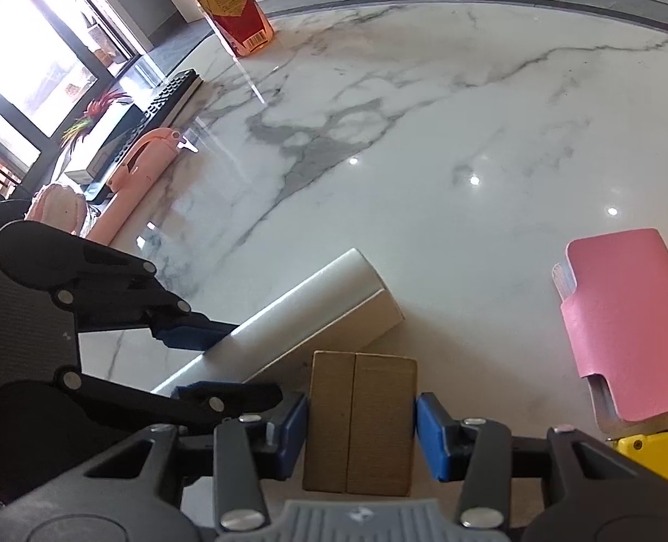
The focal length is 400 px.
How far does the spot at (472, 174) lie from the point of view of this shot? -> About 263 mm.
Say whether the spot at (110, 287) sits closer to the lens than the spot at (68, 103) does. -> Yes.
Which is the more distant of the spot at (543, 176) and the spot at (495, 416)? -> The spot at (543, 176).
Along the viewing direction, how far away is the spot at (490, 246)? -> About 232 mm.
Compute the depth of the spot at (581, 188) in camera coordinates. -> About 226 mm.
Distance between the spot at (490, 246) and the spot at (495, 416) please -> About 101 mm.
